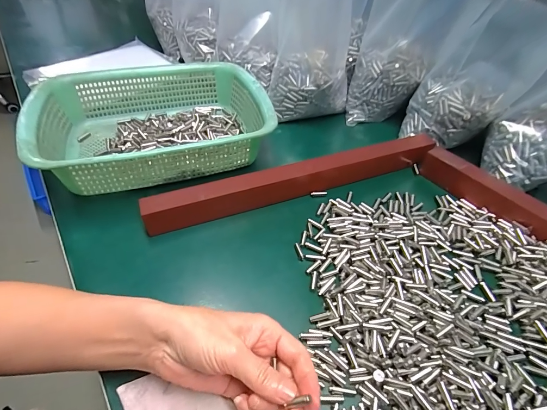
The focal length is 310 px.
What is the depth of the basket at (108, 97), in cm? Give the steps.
Edge pixels: (16, 142), (276, 112)
True size ~ 37.2 cm
Apparent size = sqrt((276 - 16)**2 + (142 - 112)**2) = 262 px
Depth = focal length * true size / apparent size = 310 * 37.2 / 262 = 44.0 cm
